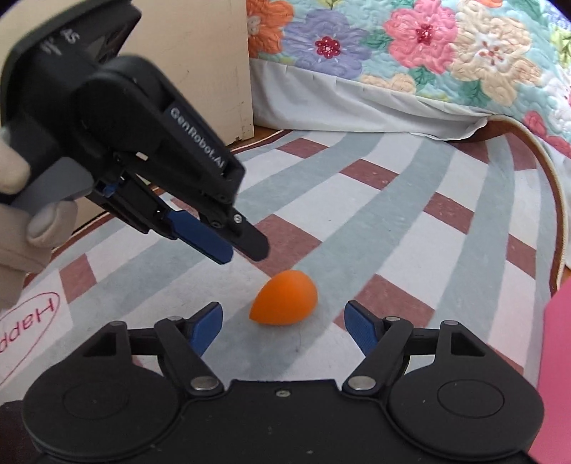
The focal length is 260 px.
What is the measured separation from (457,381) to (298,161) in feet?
1.286

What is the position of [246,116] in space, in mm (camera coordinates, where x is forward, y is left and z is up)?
(454, 67, 243)

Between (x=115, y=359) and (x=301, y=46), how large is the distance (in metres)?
0.527

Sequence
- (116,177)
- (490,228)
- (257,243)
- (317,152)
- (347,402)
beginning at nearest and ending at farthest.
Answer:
(347,402) → (116,177) → (257,243) → (490,228) → (317,152)

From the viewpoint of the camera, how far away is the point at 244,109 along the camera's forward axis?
1.449ft

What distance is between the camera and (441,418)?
0.132 feet

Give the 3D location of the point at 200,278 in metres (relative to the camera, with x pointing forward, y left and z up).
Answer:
(0.242, 0.077, -0.030)

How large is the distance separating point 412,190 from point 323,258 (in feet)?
0.639

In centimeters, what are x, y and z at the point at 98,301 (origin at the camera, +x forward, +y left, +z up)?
(21.9, 18.7, -5.6)

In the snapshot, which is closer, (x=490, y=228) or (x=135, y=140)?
(x=135, y=140)

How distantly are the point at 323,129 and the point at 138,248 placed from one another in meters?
0.388

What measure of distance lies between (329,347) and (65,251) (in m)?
0.345

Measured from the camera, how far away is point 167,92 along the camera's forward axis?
8.2 centimetres

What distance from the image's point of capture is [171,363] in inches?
2.54

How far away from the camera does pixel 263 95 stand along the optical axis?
47.4 centimetres

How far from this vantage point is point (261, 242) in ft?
0.546

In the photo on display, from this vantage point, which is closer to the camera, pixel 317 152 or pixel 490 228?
pixel 490 228

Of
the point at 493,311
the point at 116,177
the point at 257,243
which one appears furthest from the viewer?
the point at 493,311

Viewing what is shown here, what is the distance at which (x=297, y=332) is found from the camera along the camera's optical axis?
20.2cm

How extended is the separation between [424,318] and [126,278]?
29.2 centimetres

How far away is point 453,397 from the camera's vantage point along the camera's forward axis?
0.046 m

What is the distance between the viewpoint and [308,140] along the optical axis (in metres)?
0.464

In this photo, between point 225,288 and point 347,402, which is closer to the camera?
point 347,402
